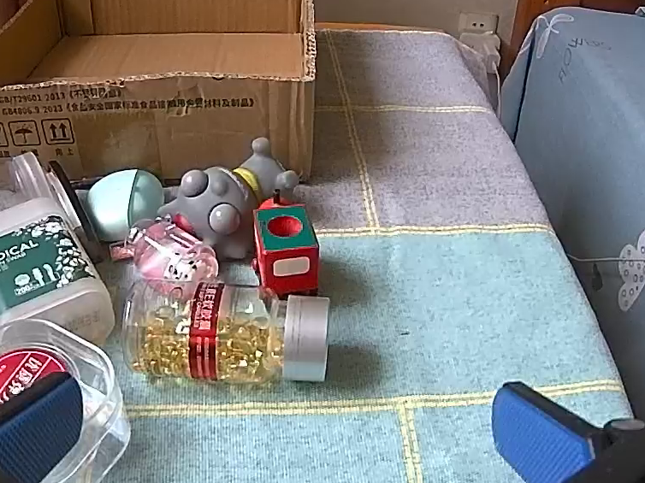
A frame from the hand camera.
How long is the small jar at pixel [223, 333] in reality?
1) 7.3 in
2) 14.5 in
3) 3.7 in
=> 3)
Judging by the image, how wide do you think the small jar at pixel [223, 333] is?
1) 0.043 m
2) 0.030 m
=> 1)
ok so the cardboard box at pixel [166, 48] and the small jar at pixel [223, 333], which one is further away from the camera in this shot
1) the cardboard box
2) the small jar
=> 1)
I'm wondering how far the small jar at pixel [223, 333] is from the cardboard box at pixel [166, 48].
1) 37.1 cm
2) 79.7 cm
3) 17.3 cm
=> 1)
